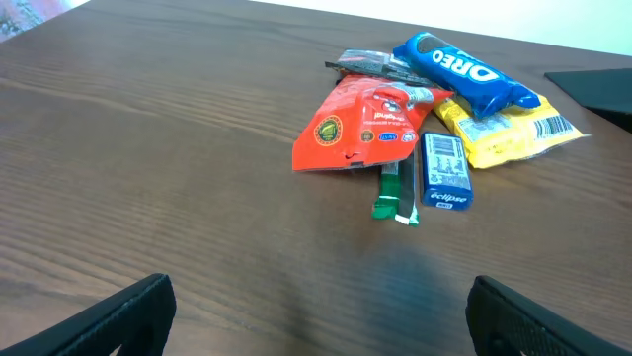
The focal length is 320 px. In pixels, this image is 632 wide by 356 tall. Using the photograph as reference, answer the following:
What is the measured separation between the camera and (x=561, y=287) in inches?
9.24

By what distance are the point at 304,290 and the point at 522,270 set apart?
0.548 feet

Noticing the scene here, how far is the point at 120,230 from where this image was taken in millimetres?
250

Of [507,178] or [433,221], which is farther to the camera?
[507,178]

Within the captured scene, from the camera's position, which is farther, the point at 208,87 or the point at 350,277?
the point at 208,87

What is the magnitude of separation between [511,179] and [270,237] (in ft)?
0.770

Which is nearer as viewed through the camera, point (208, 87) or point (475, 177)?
point (475, 177)

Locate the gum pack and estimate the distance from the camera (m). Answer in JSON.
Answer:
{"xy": [444, 170], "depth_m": 0.278}

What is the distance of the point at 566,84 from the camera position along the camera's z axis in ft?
1.418

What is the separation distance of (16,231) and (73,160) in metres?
0.078

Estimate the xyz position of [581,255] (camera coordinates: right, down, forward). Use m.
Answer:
(0.210, 0.061, 0.254)

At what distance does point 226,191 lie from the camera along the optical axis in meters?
0.281

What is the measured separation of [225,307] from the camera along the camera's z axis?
21.4cm

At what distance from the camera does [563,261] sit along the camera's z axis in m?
0.249

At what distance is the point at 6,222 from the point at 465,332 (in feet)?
1.151

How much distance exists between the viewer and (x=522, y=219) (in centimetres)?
27.5

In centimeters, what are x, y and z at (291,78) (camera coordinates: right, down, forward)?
(-3.5, -12.8, 41.0)

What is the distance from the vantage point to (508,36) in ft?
1.744
